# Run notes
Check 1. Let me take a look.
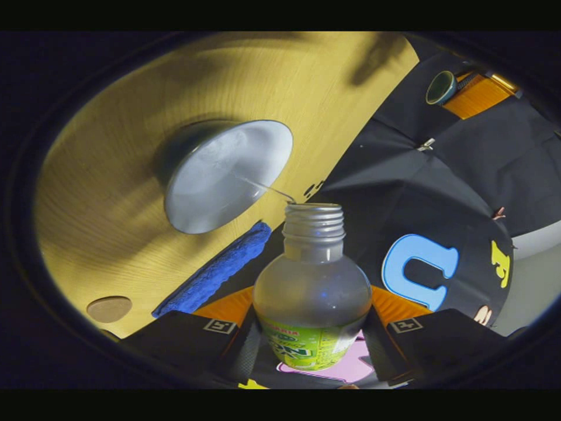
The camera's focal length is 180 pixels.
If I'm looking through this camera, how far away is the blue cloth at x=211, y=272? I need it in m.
~0.256m.
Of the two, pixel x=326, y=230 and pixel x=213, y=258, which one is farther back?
Pixel x=213, y=258.
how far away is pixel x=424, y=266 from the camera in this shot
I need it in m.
~0.378m.
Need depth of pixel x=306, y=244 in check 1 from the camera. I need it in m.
~0.083m.
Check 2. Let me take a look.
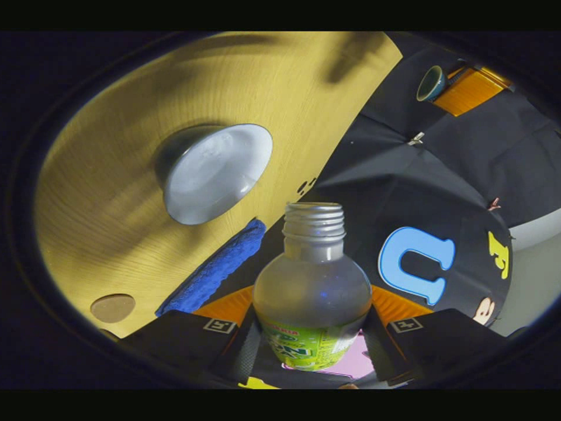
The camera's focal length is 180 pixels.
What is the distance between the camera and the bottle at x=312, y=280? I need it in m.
~0.078m.
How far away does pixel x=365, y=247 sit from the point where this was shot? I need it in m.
~0.476m.
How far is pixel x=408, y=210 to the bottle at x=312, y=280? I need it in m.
~0.615m.
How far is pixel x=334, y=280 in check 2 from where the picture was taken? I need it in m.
~0.078m.
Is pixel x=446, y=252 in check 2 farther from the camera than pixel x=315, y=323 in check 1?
Yes.
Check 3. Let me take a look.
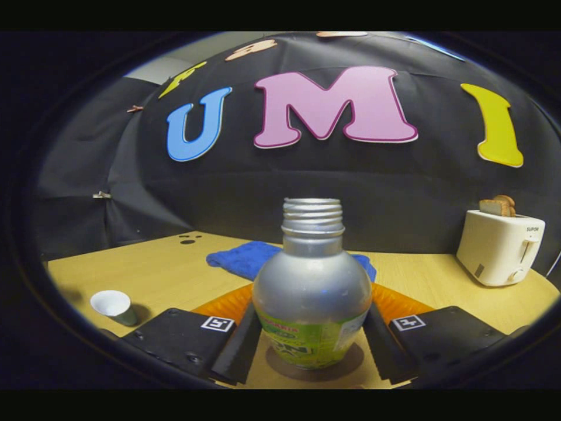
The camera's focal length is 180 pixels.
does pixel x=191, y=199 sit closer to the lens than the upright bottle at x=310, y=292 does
No.
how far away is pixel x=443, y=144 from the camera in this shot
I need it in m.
~0.212m.
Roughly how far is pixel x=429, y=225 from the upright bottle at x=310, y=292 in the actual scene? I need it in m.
~0.381m.
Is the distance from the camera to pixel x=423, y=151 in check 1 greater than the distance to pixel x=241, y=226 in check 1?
Yes.
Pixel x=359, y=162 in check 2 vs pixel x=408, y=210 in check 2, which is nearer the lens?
Pixel x=408, y=210 in check 2.
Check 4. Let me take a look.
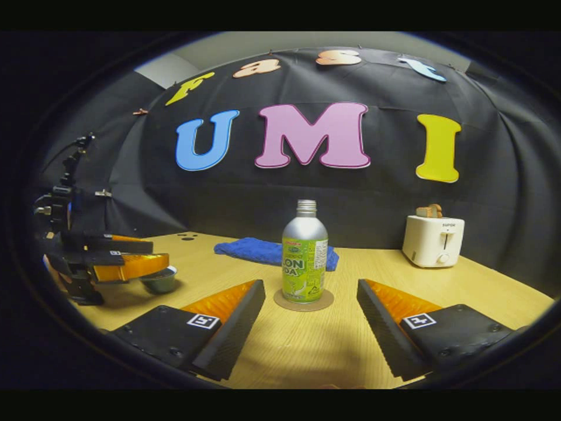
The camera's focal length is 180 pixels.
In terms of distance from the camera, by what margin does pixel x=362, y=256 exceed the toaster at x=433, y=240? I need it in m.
~0.147m.
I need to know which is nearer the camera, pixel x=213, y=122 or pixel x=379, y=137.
Pixel x=379, y=137.
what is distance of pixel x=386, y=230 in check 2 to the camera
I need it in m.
~0.498m.
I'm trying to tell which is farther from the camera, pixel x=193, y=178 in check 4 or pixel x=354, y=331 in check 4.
Pixel x=193, y=178 in check 4.
